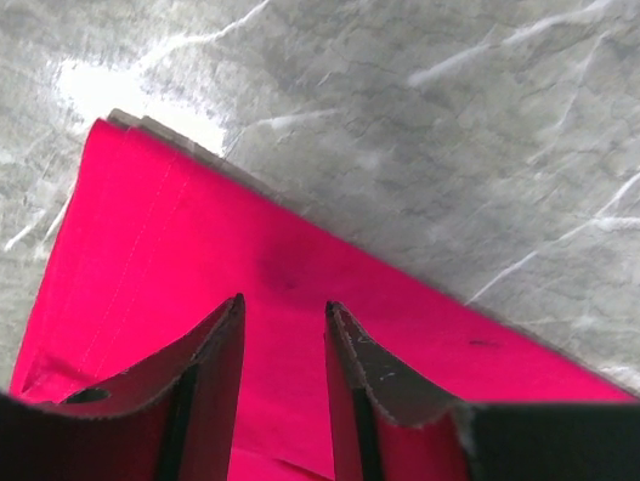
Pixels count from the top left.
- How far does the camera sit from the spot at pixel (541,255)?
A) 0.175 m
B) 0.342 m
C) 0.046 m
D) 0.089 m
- A)
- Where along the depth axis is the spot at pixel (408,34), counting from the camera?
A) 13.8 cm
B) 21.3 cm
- A)
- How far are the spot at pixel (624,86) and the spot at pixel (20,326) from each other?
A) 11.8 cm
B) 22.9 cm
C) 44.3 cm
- B)
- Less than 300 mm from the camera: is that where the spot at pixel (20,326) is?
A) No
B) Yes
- B)
